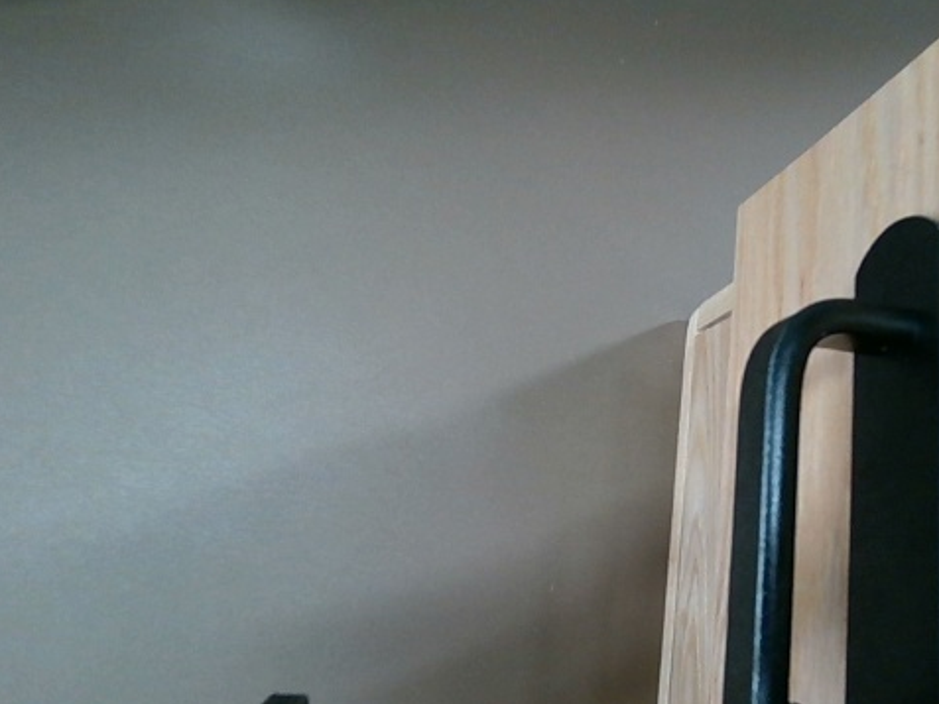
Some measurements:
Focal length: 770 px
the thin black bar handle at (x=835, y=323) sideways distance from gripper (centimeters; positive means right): 6
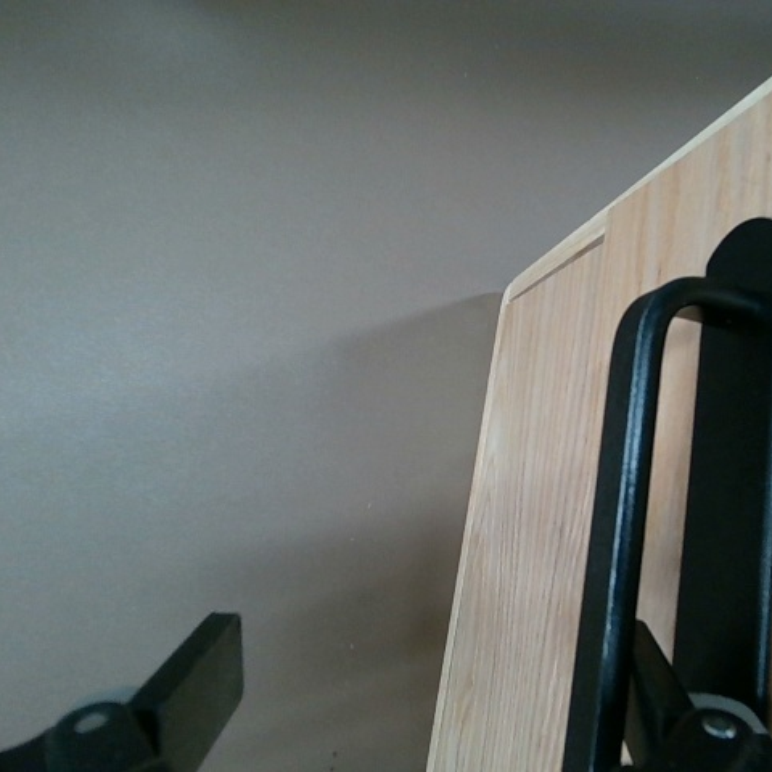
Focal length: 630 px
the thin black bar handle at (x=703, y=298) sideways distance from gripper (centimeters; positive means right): 7
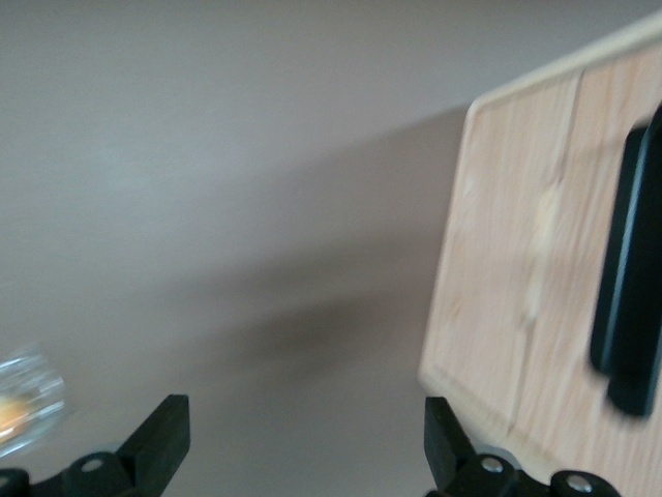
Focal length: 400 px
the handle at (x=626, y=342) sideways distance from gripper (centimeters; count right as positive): 19
